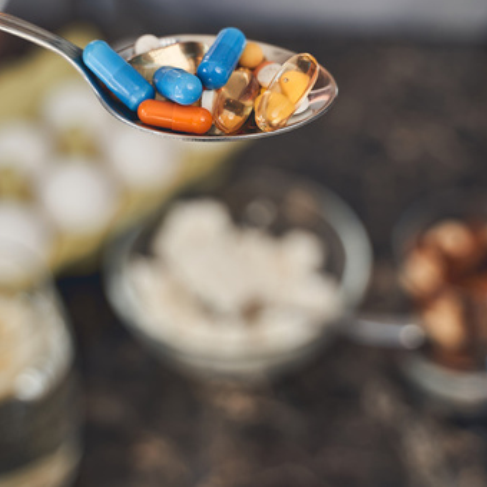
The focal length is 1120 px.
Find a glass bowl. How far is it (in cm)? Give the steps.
Location: (249, 327)
Edges: (123, 321), (367, 238)
Size in the image = √((367 − 123)² + (321 − 238)²) = 258 px
Physical size ≈ 11.7 cm
Depth = focal length × physical size / size in the image = 1120 × 11.7 / 258 = 50.8 cm
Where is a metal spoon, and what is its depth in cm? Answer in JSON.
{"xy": [65, 47], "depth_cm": 35.8}
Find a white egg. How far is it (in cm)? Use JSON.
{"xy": [5, 242], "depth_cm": 48.9}
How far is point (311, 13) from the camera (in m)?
0.719
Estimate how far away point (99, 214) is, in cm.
53.5
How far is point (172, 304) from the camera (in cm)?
50.4
